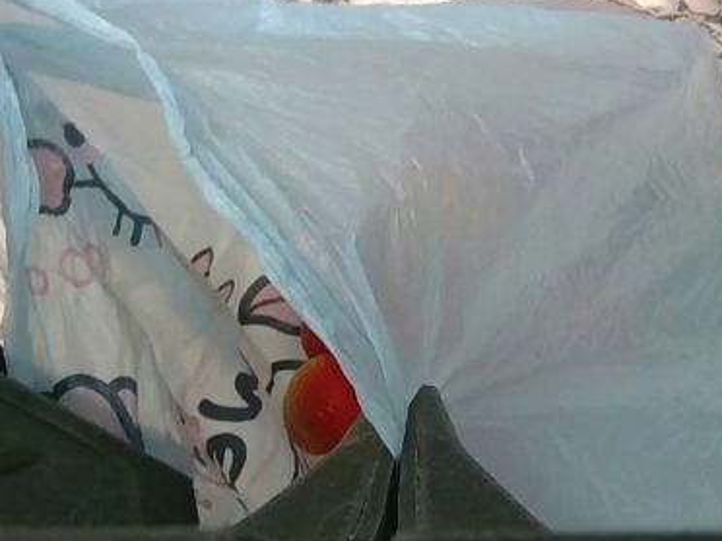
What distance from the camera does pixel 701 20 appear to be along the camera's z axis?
345 millimetres

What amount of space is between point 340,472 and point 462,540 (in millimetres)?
67

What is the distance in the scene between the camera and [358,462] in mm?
103

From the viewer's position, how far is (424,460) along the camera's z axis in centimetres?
10.2

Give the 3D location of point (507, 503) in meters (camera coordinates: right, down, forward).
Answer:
(0.017, 0.027, 0.087)

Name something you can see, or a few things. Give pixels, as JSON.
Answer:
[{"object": "blue film", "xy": [590, 262]}, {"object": "red fruit", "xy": [323, 402]}]

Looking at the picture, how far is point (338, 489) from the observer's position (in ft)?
0.305

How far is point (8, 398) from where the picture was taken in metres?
0.156

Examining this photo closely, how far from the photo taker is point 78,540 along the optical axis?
3.5cm

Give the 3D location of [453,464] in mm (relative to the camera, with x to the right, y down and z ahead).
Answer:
(12, 26, 101)

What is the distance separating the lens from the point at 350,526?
80mm

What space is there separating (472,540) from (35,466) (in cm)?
14.6

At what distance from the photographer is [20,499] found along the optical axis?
157 millimetres
